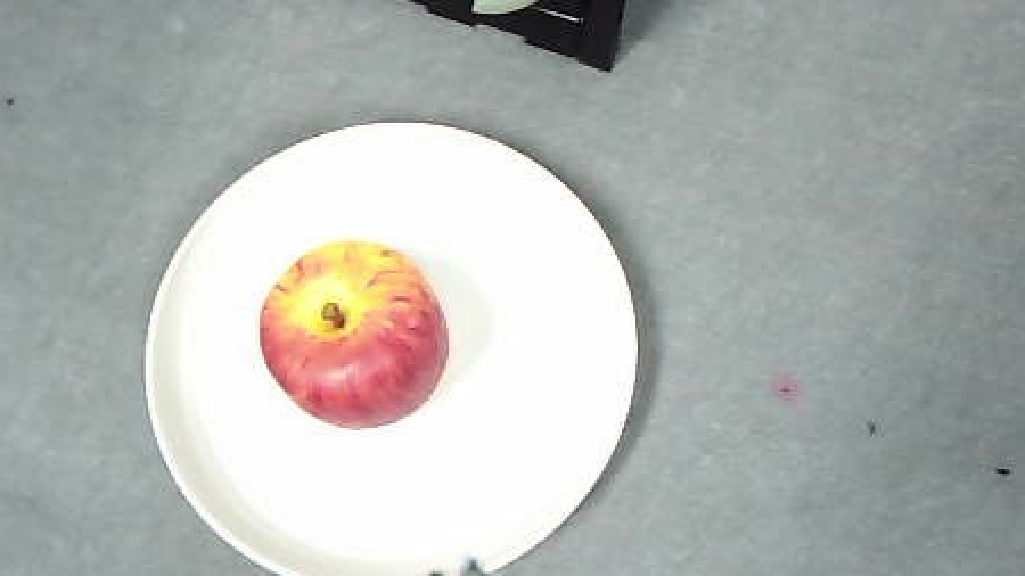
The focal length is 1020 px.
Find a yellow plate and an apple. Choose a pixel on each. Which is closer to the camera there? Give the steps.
Yellow plate: at (543, 426), depth: about 43.4 cm
Apple: at (354, 333), depth: about 38.4 cm
Depths: 38.4 < 43.4
Answer: apple
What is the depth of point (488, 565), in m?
0.408
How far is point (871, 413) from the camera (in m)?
0.426
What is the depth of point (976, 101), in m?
0.454
